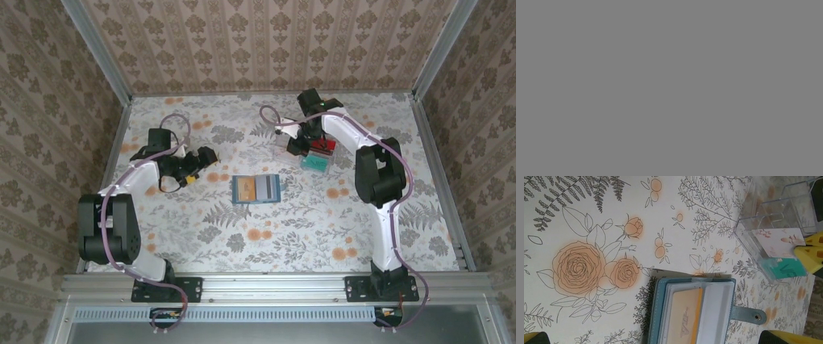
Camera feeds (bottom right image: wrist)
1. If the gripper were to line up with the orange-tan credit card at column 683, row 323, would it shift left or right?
Right
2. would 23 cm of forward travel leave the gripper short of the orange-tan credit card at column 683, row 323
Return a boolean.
False
